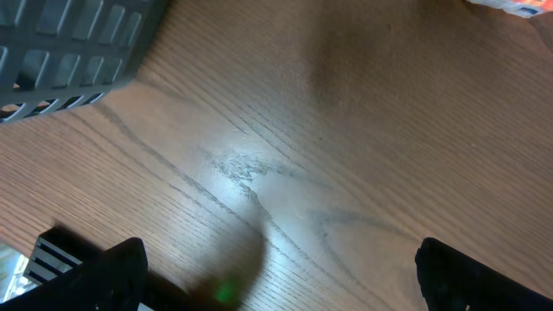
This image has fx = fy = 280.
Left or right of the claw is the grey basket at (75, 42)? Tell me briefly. Left, judging by the image.
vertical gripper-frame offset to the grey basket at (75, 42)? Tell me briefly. Should be 6.1 cm up.
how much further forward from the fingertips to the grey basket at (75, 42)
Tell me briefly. The grey basket at (75, 42) is 9.9 cm ahead.
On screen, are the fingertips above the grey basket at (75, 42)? No.
